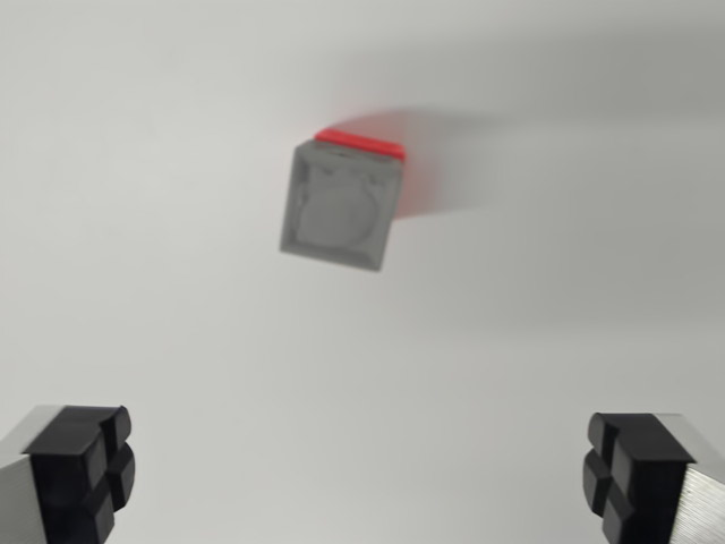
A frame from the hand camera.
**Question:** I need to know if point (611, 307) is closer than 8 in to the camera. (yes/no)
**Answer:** No

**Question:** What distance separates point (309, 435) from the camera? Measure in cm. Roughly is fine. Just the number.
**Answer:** 45

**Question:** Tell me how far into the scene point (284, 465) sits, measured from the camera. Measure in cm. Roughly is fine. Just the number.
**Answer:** 46

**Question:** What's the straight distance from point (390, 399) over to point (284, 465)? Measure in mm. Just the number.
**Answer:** 103

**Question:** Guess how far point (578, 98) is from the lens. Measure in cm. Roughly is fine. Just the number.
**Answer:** 37

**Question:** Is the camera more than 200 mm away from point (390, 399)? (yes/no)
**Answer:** Yes

